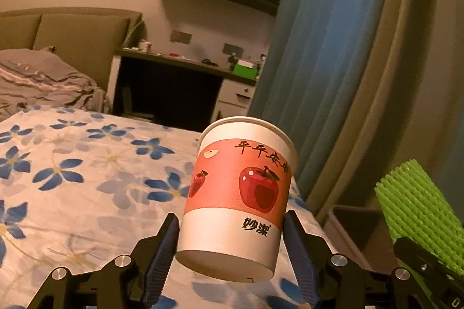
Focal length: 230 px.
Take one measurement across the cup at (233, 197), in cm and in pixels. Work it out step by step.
Real size ≈ 5.1 cm
Edge pixels: (189, 188), (285, 208)
Size in the image = √((285 − 189)² + (208 − 188)²) = 98 px
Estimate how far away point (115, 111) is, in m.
1.352
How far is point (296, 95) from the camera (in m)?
0.885
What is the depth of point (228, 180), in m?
0.111
